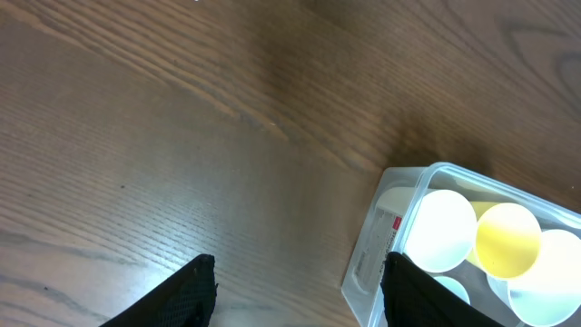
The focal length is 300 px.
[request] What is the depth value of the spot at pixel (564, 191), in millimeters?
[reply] Approximately 411 millimeters.
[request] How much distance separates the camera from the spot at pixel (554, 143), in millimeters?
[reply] I'd say 402 millimeters.
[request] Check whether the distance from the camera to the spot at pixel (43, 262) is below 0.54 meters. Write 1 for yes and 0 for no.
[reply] 1
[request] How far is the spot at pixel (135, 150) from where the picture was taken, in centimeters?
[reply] About 29.8 centimeters.
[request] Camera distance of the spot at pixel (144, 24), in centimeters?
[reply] About 29.3 centimeters from the camera.
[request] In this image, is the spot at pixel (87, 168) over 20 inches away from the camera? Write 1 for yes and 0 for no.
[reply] 0
